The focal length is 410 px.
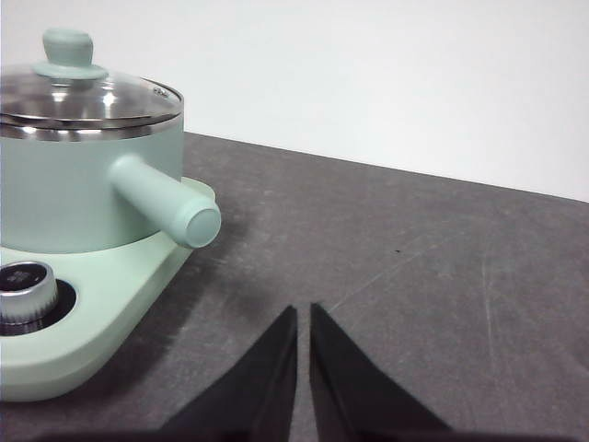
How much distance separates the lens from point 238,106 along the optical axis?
718 mm

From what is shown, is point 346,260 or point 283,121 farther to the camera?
point 283,121

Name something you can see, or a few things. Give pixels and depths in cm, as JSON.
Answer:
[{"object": "lid", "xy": [83, 96], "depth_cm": 27.2}]

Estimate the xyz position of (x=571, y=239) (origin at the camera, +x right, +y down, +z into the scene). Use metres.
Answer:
(0.366, 0.028, 0.568)

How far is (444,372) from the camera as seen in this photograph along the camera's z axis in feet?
1.026

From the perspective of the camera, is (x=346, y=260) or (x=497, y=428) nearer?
(x=497, y=428)

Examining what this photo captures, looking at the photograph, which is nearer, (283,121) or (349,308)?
(349,308)

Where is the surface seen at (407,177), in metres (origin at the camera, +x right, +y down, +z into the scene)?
(0.178, -0.072, 0.702)

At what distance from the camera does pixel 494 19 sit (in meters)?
0.616

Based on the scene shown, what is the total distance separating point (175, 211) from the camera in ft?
0.760

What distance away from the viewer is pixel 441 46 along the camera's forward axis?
64.1 centimetres

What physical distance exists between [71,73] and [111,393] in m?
0.214

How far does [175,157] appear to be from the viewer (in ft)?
1.049

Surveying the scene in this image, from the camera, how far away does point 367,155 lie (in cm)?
73.0

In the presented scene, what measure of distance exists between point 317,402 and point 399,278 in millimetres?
326

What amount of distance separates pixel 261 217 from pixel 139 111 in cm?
23.7

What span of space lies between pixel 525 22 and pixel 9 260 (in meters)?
0.698

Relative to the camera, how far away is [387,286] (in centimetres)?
40.3
